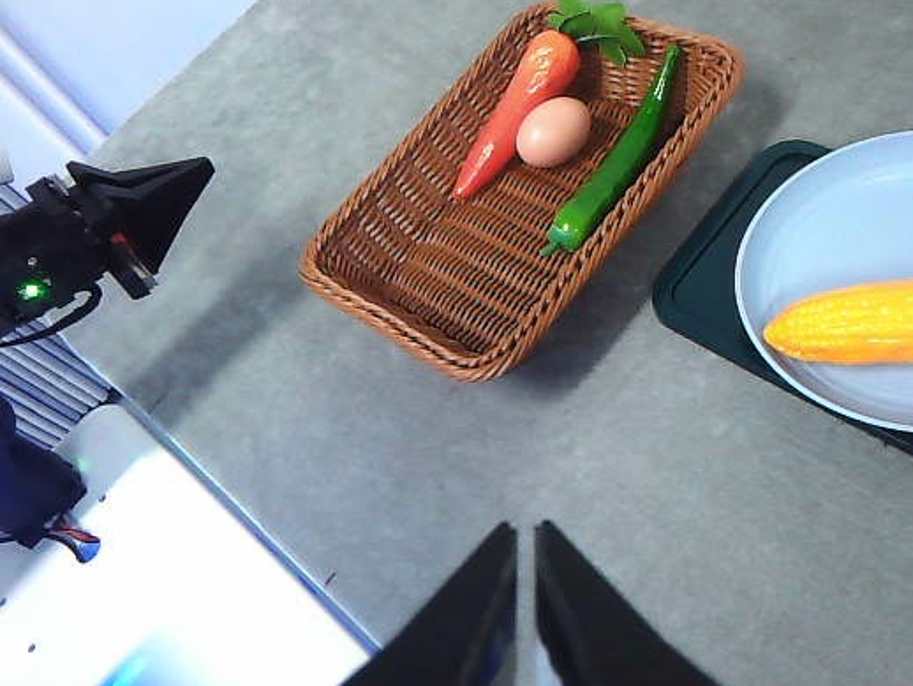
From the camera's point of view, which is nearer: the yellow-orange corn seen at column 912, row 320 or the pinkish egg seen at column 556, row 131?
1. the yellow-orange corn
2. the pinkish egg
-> 1.
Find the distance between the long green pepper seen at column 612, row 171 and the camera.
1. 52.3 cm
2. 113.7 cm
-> 1.
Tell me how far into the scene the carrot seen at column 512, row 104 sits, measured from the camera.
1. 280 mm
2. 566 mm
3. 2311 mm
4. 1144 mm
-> 2.
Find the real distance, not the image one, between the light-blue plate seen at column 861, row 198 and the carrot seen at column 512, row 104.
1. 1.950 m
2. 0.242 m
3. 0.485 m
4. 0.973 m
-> 2.
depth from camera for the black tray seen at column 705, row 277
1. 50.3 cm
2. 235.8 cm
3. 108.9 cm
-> 1.
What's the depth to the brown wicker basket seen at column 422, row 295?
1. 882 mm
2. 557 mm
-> 2.
